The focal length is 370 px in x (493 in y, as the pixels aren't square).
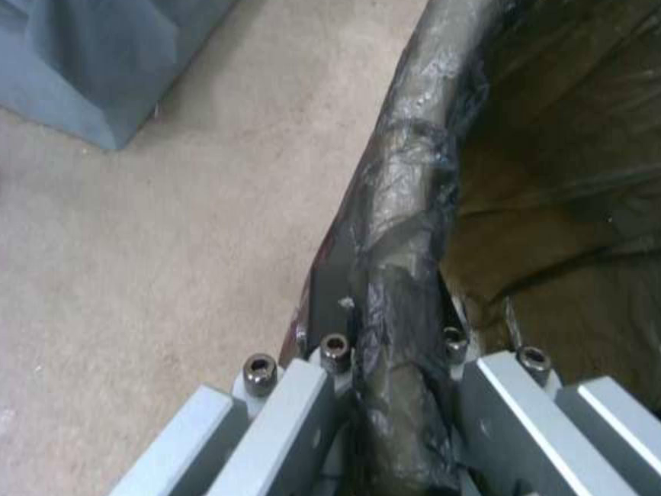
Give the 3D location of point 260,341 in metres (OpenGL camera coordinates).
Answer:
(-0.095, -0.095, -0.506)

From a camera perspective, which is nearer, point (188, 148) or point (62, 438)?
point (62, 438)

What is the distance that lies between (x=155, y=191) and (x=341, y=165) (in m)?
0.320

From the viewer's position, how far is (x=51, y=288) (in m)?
0.522

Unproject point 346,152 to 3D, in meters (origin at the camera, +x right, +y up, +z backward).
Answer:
(0.029, 0.130, -0.692)

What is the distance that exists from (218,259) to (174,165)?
17.4 centimetres

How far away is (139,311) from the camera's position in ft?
1.699

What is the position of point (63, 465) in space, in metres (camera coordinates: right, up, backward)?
(-0.306, -0.188, -0.415)

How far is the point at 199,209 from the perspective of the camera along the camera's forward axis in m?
0.609

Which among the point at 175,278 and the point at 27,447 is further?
the point at 175,278

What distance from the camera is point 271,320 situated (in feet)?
1.719

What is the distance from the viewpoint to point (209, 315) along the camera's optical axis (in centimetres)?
52.1

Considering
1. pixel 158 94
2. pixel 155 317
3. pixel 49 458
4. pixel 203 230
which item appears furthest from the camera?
pixel 158 94

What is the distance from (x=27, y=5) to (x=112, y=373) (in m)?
0.366

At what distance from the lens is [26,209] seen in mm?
580

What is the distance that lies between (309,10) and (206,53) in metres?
0.267

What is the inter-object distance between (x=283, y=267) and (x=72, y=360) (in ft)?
0.968

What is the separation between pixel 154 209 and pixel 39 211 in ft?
0.588

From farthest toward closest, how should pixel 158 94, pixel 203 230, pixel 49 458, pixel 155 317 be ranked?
pixel 158 94 → pixel 203 230 → pixel 155 317 → pixel 49 458

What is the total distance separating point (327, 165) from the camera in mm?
674

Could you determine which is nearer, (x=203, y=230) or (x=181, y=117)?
(x=203, y=230)

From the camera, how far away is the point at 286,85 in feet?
2.520

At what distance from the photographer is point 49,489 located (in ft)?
1.323
